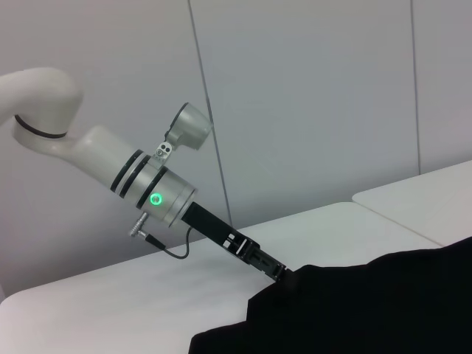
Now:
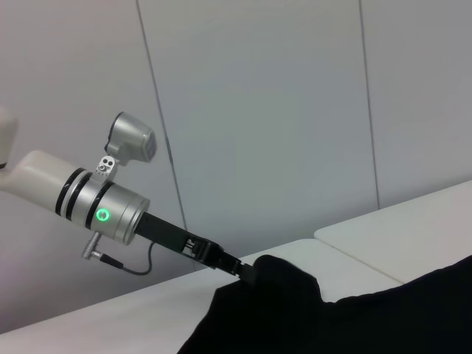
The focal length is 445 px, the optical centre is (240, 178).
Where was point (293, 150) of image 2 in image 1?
[334, 113]
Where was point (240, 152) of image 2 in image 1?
[280, 115]
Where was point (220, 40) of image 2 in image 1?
[262, 0]
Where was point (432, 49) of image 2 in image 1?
out of view
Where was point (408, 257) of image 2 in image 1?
[449, 220]
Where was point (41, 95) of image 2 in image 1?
[87, 57]
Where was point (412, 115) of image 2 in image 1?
[459, 77]
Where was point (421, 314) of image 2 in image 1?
[463, 275]
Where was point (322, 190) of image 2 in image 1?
[362, 154]
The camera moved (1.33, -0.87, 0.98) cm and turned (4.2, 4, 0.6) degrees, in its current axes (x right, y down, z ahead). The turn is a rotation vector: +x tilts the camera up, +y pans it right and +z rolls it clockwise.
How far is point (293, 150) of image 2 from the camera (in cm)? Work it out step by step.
Same point in image 1: (334, 113)
Lens distortion: small
Corrected for the turn = (334, 113) rotated by (-4.2, -4, -0.6) degrees = (301, 146)
Parallax in x = 301 - 293 = 8 px, too small to triangulate
Depth by eye ≈ 82.5 cm
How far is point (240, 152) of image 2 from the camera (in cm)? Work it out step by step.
Same point in image 1: (280, 115)
Lens distortion: small
Corrected for the turn = (280, 115) rotated by (-4.2, -4, -0.6) degrees = (248, 148)
Parallax in x = 248 - 240 = 8 px, too small to triangulate
Depth by eye ≈ 79.7 cm
